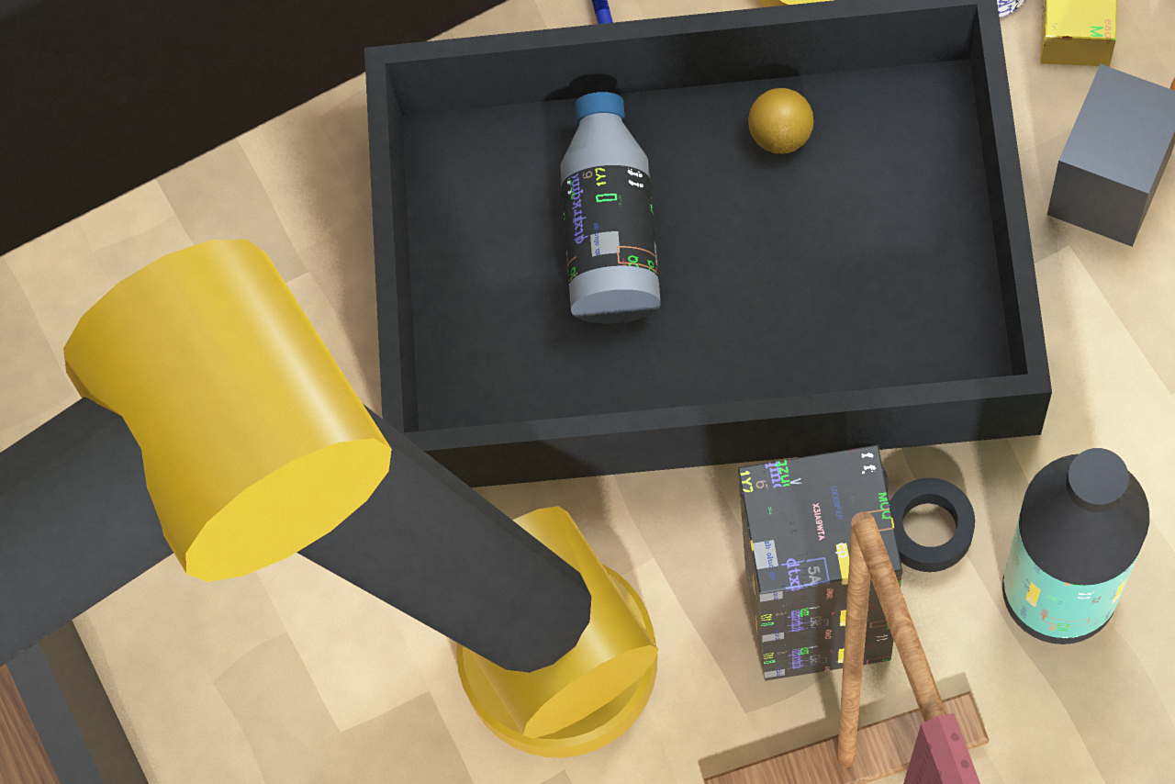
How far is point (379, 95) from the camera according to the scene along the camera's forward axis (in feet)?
5.205

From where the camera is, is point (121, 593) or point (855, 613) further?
point (121, 593)

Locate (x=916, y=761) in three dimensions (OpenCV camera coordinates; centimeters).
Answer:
(13.3, 15.0, 107.3)

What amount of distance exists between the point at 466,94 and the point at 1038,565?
1.577 ft

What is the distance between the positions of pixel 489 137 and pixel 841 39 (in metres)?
0.227

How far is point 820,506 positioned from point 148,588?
1.444 ft

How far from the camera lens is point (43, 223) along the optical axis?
2.146 metres

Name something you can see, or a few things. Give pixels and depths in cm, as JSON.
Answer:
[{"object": "bottle", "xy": [1074, 546], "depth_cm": 136.7}, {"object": "box", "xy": [811, 556], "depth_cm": 135.0}]

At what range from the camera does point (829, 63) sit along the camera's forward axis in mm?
1636

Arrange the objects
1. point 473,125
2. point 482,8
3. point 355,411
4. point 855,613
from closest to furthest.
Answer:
1. point 355,411
2. point 855,613
3. point 473,125
4. point 482,8

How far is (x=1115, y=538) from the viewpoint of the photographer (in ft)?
4.475

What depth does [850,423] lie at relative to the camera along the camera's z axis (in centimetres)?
151.7

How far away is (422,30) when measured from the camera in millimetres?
2176

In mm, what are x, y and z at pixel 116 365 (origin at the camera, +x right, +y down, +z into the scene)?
(-170, -9, 953)

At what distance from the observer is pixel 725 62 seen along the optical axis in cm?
162.5

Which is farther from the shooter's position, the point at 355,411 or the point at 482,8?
the point at 482,8

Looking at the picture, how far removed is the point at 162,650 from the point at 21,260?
0.272 meters

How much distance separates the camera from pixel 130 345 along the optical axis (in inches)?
37.43
